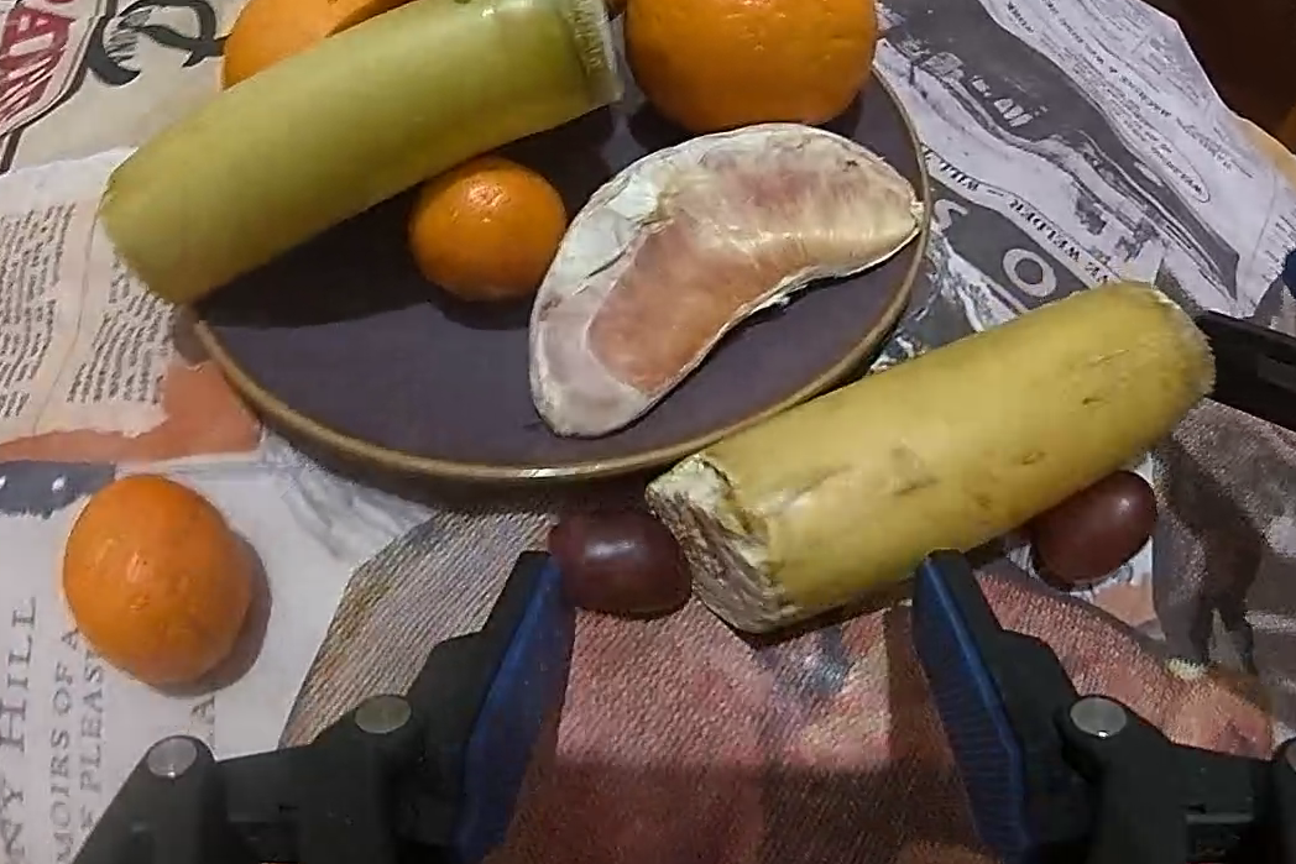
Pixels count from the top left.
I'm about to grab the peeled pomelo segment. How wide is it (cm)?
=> approximately 4.2 centimetres
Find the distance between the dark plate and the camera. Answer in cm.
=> approximately 13.6 centimetres
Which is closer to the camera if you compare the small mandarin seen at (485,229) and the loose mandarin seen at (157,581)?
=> the loose mandarin
